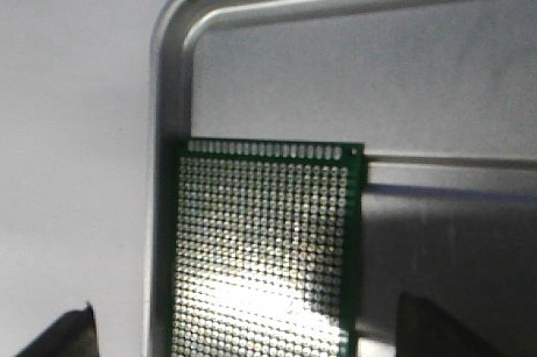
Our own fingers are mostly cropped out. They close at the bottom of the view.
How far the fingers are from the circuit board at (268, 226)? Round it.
About 5 cm straight-line.
